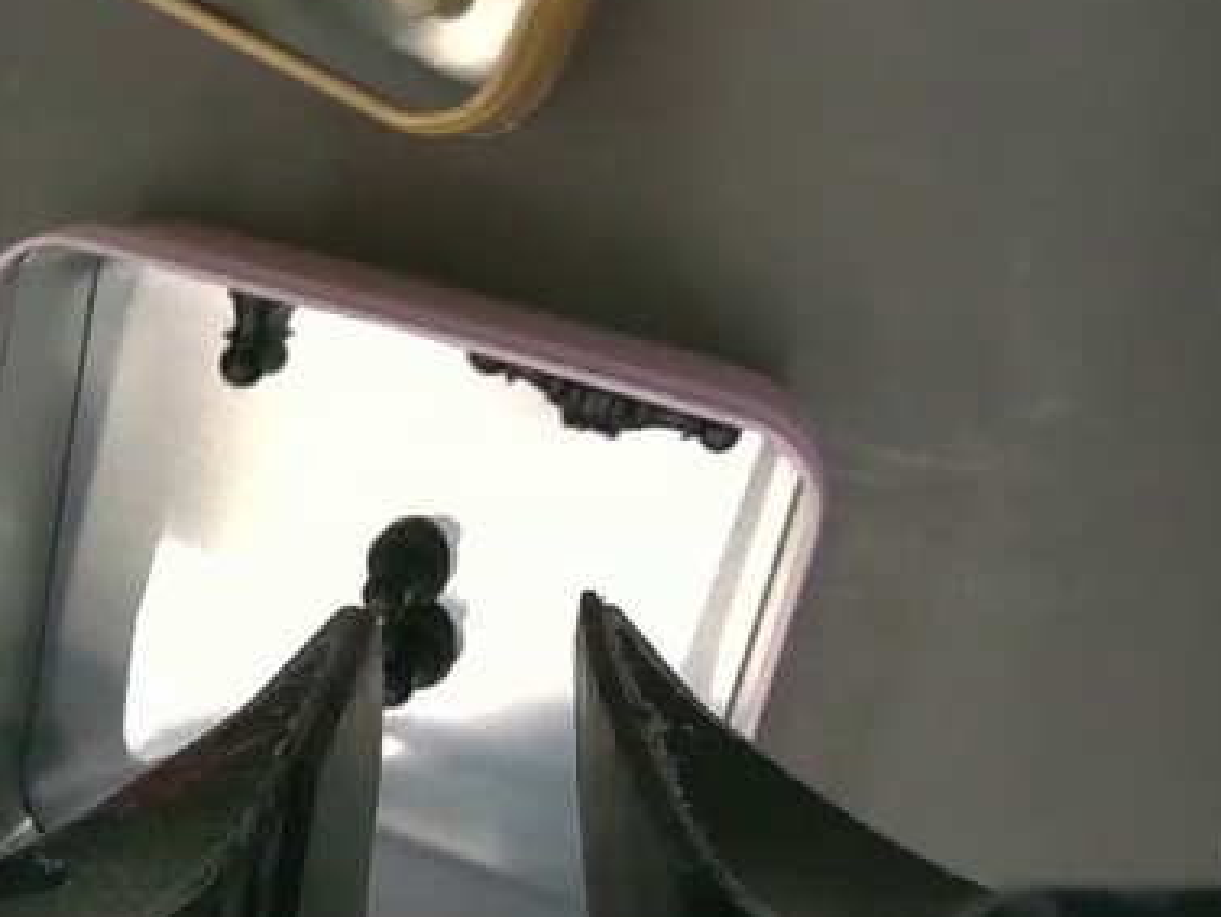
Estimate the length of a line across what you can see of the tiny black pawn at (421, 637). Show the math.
Actual size ≈ 2.0 cm
Edges: (421, 607), (421, 688)
Size in the image = 688 - 607 = 81 px
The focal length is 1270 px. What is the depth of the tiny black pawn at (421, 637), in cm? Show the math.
Depth = focal length * actual size / size in the image = 1270 * 2.0 / 81 = 31.4 cm
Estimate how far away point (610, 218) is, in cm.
29.7
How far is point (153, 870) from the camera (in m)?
0.074
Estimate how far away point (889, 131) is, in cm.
28.2
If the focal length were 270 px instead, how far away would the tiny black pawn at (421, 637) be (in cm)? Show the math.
Depth = focal length * actual size / size in the image = 270 * 2.0 / 81 = 6.7 cm
